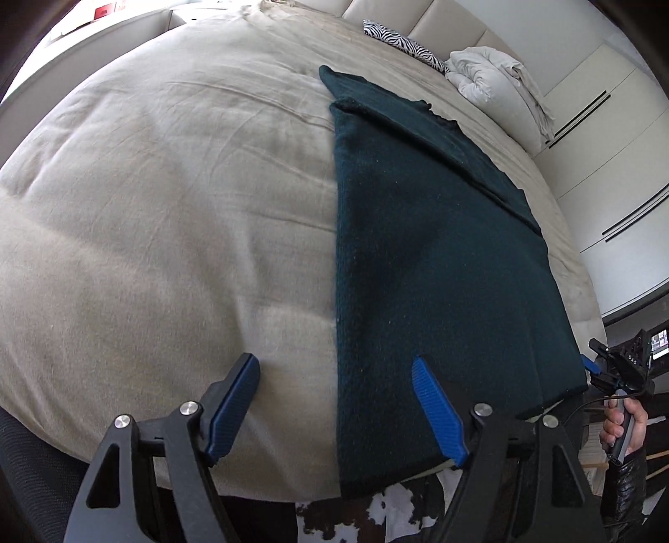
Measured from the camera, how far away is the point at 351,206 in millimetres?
177

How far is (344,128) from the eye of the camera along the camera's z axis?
8.56 inches

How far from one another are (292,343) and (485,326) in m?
0.170

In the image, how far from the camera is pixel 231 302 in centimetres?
12.2

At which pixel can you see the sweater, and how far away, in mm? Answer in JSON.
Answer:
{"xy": [439, 272], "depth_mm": 196}

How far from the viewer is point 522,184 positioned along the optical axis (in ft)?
1.798

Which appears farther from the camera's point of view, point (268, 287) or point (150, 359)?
point (268, 287)

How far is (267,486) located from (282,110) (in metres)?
0.290

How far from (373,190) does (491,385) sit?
191mm

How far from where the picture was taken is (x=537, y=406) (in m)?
0.187

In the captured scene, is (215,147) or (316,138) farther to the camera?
(316,138)

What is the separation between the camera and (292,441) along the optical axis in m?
0.109

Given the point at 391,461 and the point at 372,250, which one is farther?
the point at 372,250

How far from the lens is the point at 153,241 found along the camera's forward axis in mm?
113

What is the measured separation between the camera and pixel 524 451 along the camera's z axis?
5.4 cm

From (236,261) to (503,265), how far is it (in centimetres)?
29.1

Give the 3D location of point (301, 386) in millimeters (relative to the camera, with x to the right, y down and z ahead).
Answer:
(-16, 49, 121)

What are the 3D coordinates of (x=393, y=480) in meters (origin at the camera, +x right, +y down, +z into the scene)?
(0.034, 0.111, 0.115)
